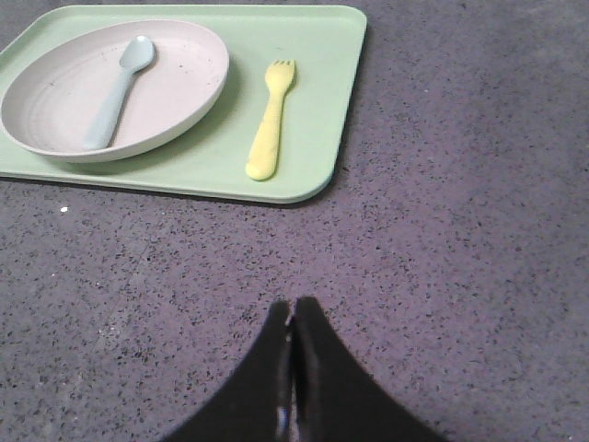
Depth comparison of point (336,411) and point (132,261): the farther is point (132,261).
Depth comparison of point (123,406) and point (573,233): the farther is point (573,233).
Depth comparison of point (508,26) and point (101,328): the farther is point (508,26).
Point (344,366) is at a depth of 0.081 m.
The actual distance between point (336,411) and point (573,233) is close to 0.271 m.
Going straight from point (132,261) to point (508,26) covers 0.402 m.
